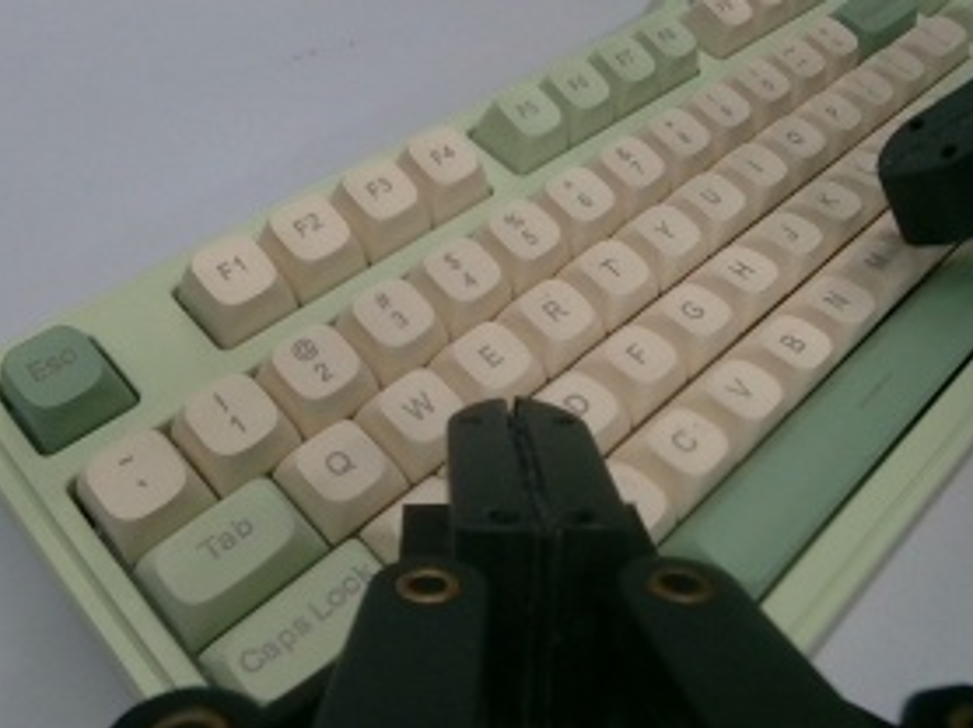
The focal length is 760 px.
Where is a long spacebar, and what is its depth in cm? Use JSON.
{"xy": [754, 526], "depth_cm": 13.7}
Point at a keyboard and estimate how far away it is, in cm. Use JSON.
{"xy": [617, 253], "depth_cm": 17.0}
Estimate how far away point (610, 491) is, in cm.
8.2
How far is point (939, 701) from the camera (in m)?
0.058
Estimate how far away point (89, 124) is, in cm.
23.0
